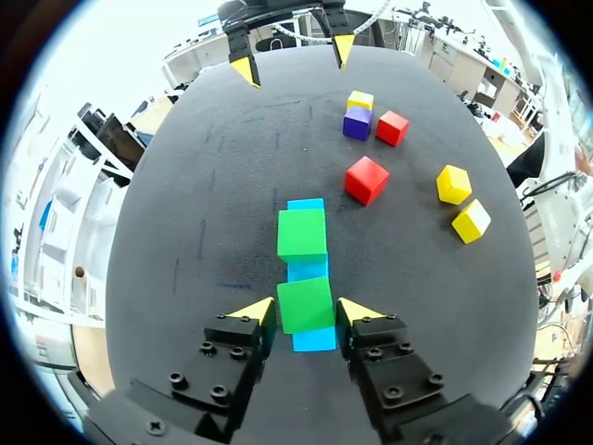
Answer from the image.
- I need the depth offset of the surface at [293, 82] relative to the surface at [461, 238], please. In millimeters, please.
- by 135 mm
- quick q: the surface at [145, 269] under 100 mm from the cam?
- no
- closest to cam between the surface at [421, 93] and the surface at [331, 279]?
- The surface at [331, 279] is closer to the camera.
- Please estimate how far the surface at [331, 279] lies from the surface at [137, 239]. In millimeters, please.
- About 268 mm.
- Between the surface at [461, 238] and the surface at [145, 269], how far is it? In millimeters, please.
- It comes to 379 mm.
